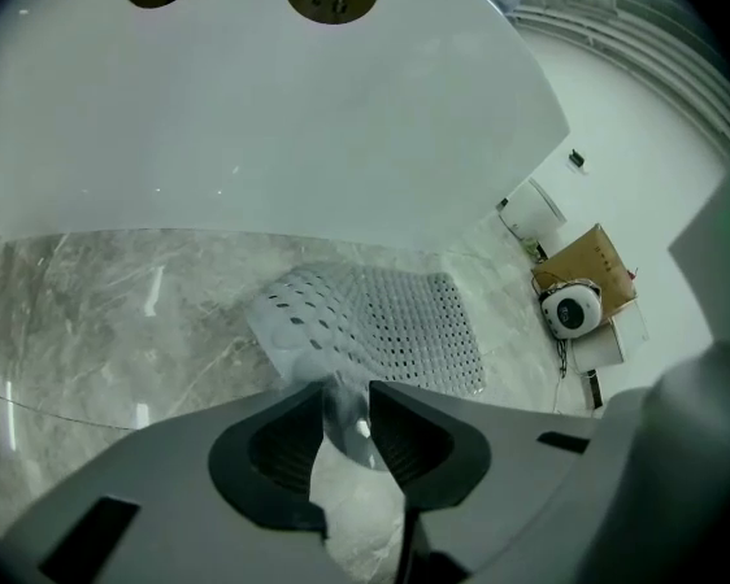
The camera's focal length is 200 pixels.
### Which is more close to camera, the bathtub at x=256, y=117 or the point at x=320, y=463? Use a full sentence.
Out of the bathtub at x=256, y=117 and the point at x=320, y=463, closest to the camera is the bathtub at x=256, y=117.

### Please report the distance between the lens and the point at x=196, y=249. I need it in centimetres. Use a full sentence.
The point at x=196, y=249 lies at roughly 31.7 centimeters from the camera.

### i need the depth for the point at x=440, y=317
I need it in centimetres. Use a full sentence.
In this image, the depth of the point at x=440, y=317 is roughly 54.5 centimeters.

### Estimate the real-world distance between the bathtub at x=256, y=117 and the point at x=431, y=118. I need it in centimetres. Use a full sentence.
The bathtub at x=256, y=117 and the point at x=431, y=118 sit about 27.9 centimeters from each other.

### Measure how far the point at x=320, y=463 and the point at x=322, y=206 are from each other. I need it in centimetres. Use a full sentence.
The distance separating the point at x=320, y=463 and the point at x=322, y=206 is roughly 48.6 centimeters.

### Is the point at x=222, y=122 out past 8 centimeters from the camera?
yes

